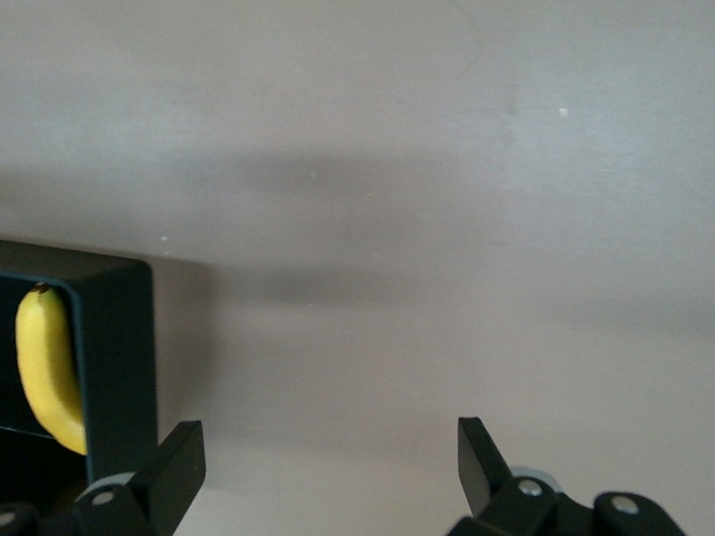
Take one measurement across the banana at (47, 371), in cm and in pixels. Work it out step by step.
Physical span ~ 15.5 cm
Opposite edges: (33, 288), (60, 443)
Span in pixels = sqrt((60 - 33)**2 + (443 - 288)**2) = 157 px
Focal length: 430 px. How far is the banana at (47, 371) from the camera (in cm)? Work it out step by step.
Depth = focal length * physical span / span in pixels = 430 * 15.5 / 157 = 42.5 cm
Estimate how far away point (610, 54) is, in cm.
29.9
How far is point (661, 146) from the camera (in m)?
0.307
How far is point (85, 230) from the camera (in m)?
0.407
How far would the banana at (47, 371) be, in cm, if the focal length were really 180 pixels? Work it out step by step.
Depth = focal length * physical span / span in pixels = 180 * 15.5 / 157 = 17.8 cm
